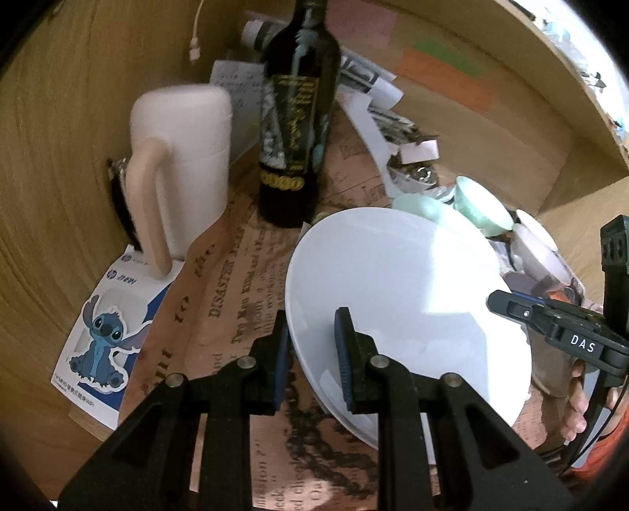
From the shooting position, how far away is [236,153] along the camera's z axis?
0.265 meters

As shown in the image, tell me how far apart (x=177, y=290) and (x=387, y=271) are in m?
0.154

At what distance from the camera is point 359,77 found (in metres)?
0.237

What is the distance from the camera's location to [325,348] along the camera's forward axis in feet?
0.367

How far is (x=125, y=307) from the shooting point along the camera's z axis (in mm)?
128

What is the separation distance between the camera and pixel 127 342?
11.1 centimetres

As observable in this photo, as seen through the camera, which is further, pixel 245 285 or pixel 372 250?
pixel 245 285

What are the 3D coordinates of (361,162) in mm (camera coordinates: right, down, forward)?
(58, -110, 276)

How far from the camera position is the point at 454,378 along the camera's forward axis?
6.4cm

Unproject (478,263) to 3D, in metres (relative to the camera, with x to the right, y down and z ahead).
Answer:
(0.150, 0.010, 0.183)

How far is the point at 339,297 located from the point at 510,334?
14.8cm

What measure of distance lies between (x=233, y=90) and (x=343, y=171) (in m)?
0.162

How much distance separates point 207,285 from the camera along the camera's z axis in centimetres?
19.0

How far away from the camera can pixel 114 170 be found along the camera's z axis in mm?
126

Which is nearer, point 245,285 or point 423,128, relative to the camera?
point 245,285

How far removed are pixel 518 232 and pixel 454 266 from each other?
293 millimetres

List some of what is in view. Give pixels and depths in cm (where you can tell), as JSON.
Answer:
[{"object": "cartoon card", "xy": [105, 337]}, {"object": "white plate", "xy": [393, 295], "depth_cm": 16.3}, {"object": "dark wine bottle", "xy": [298, 117], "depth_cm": 18.5}, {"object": "handle", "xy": [149, 203], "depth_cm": 11.2}]
